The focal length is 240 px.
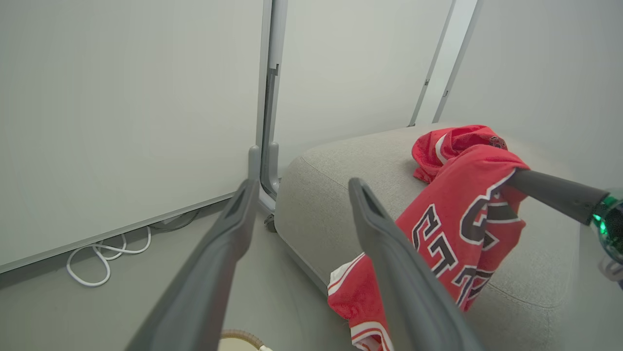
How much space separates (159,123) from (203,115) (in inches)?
4.21

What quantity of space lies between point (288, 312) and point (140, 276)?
386 millimetres

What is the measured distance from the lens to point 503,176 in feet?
0.57

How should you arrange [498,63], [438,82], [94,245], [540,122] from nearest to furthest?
[94,245] → [540,122] → [498,63] → [438,82]

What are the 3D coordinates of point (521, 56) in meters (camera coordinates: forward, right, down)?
(1.020, 0.941, -0.504)

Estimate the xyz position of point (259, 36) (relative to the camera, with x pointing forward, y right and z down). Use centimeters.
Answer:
(64.8, -14.4, -36.6)

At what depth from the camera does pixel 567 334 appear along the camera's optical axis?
286 mm

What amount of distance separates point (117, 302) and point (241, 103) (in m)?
0.58

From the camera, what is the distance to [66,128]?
1.497ft

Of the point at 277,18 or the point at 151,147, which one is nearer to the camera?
the point at 151,147

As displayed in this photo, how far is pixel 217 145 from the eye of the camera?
27.87 inches

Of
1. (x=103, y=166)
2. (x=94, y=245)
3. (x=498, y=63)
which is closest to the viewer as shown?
(x=103, y=166)

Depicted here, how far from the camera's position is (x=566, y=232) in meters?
0.41

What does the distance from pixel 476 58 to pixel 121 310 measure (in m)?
1.67

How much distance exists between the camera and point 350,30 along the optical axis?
2.779 feet

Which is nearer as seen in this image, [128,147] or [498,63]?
[128,147]

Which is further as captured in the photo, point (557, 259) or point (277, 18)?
point (277, 18)

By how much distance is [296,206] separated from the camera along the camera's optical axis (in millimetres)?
544

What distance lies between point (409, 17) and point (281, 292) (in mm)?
1184

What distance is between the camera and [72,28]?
0.40 m

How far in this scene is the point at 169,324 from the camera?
0.170 feet

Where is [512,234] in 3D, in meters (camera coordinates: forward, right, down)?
(0.185, 0.161, 0.052)

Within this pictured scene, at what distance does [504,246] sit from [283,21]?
2.382 ft
